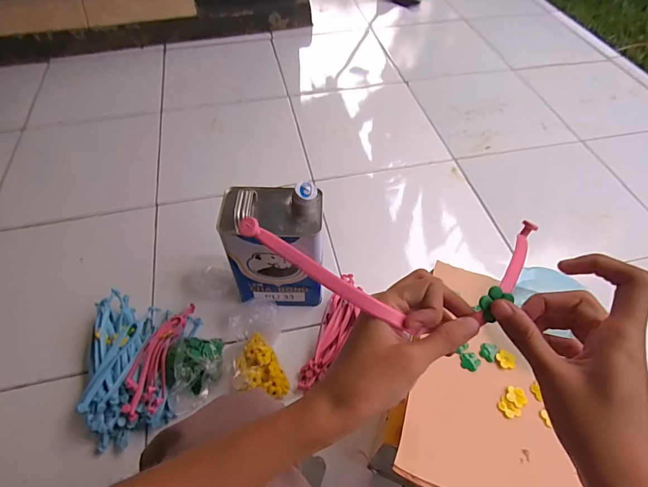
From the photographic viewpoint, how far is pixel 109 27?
1.267 metres

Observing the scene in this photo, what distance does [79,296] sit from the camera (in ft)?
2.573

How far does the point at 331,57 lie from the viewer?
1.646 m

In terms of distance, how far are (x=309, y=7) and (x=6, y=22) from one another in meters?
0.999

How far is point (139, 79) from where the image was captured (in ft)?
4.092

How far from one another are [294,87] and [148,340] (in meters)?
1.305

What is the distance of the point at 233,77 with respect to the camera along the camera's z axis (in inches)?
54.11

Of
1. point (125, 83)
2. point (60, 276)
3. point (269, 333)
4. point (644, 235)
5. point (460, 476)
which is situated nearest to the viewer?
point (460, 476)

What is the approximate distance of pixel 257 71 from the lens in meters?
1.385

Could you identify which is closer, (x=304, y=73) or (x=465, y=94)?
(x=465, y=94)

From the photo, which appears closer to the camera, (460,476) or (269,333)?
(460,476)

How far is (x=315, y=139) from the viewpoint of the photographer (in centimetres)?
108.7

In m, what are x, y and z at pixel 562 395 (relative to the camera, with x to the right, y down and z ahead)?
(0.129, 0.082, 0.205)

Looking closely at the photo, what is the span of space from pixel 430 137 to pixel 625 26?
1604mm

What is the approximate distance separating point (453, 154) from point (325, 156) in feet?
1.132

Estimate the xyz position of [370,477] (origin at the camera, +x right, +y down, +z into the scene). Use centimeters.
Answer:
(7.4, 37.0, 59.9)

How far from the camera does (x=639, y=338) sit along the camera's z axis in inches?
8.06

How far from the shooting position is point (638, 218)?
910mm

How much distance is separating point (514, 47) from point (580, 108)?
1.842 feet

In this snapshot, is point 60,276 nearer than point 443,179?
Yes

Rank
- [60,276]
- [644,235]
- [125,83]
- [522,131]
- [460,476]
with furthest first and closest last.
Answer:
[125,83] → [522,131] → [644,235] → [60,276] → [460,476]

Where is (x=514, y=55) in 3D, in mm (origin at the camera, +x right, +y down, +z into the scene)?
(820, -808, 1632)

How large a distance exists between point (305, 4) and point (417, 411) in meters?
1.472
